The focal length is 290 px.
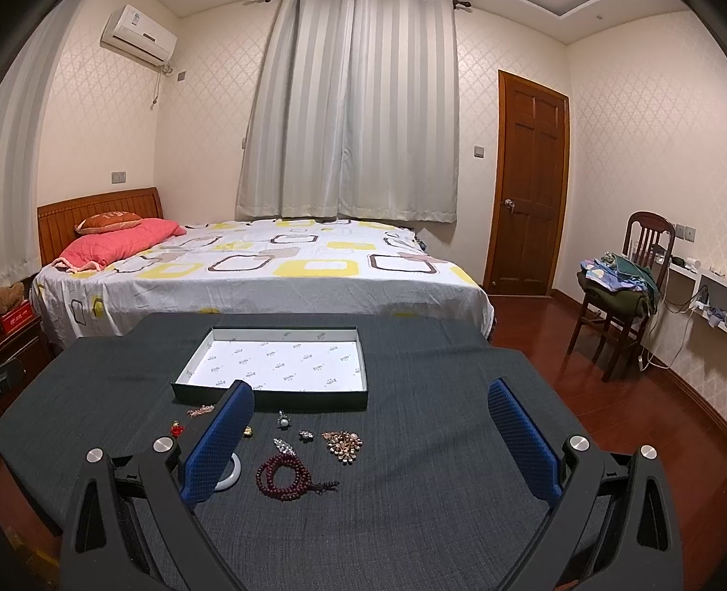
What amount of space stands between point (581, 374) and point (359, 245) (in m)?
1.461

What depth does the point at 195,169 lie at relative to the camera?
75.75 inches

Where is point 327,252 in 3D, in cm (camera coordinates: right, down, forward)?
(-13.9, -16.8, 110.9)

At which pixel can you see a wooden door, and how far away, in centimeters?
(531,189), 209.5 centimeters

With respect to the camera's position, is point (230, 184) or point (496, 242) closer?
point (230, 184)

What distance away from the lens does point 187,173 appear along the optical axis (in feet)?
6.313

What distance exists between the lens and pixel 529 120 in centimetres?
187.3

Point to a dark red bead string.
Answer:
[284,476]

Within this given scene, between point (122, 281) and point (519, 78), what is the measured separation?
3067 millimetres

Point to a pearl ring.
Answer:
(283, 421)

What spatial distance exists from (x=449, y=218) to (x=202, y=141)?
6.920 feet

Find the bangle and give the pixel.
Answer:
(231, 474)

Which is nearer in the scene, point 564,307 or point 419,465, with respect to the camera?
point 419,465

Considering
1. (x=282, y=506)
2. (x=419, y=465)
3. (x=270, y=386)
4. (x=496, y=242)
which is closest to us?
(x=282, y=506)

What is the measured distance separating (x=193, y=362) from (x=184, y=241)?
1282 millimetres

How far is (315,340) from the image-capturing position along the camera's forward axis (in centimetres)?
60.3

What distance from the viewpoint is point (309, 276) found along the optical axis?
31.50 inches

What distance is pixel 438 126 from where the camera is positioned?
1862mm

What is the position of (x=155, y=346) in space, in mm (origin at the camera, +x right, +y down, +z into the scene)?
(-485, 115, 536)

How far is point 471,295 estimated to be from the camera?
2.670ft

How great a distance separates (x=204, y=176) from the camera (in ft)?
6.416
